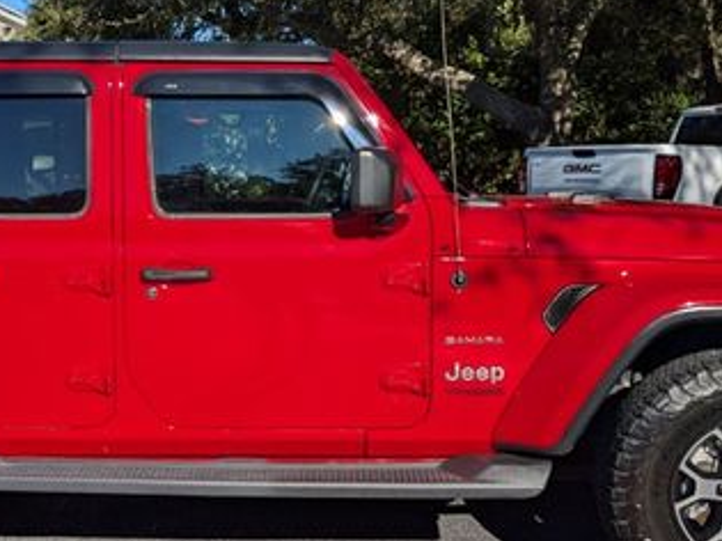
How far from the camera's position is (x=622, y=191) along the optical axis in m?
9.58

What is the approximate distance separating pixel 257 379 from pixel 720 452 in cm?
154

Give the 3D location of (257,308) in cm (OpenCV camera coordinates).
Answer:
(-35, 13, 341)

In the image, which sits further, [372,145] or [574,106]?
[574,106]

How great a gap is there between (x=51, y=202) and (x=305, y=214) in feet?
2.90

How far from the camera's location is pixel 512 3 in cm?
1462

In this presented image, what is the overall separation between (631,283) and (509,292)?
395 millimetres

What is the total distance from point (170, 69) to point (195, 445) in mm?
1315

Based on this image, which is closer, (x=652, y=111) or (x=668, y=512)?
(x=668, y=512)

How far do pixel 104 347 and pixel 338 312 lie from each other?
2.65 feet

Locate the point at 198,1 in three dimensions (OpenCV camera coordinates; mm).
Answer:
(-2207, -3657, 13554)

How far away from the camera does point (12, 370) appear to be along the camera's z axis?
133 inches

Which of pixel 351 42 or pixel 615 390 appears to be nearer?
pixel 615 390

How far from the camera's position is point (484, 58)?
60.9ft

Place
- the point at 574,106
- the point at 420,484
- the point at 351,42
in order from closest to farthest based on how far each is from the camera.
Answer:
the point at 420,484
the point at 351,42
the point at 574,106

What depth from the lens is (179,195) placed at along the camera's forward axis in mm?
3447

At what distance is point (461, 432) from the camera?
357cm

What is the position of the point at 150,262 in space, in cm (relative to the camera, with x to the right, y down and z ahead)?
(-71, -3, 337)

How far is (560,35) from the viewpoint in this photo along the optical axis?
14955mm

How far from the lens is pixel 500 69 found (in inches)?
734

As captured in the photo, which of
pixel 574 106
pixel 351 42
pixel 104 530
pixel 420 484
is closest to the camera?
pixel 420 484

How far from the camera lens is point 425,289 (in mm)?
3481

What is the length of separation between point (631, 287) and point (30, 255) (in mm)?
2015
